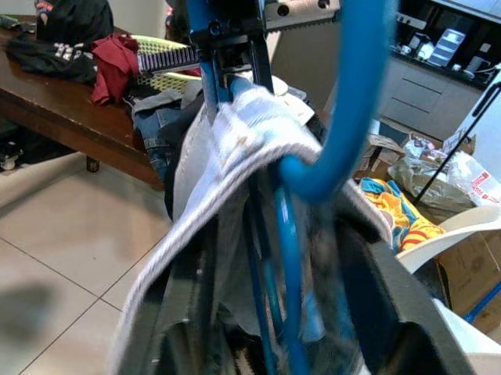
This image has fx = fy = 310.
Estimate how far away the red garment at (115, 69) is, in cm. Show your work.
Real size ~ 13.8 cm
Edges: (115, 34), (115, 100)
Apparent size = 100 - 34 = 66 px
Depth = focal length * real size / apparent size = 310 * 13.8 / 66 = 64.8 cm
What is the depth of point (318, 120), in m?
0.713
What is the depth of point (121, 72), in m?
0.604
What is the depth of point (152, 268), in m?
0.071
